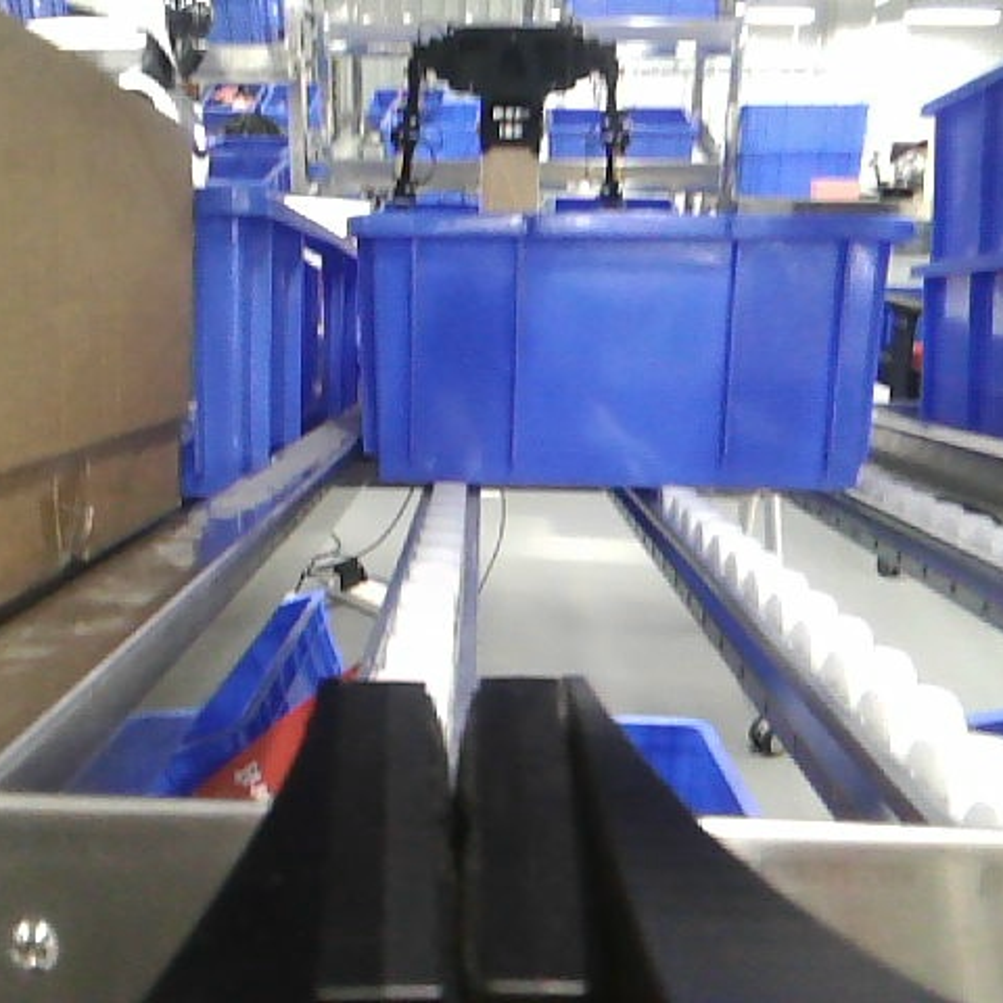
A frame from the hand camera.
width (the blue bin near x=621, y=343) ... 18 cm
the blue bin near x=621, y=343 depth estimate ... 66 cm
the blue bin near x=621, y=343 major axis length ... 33 cm
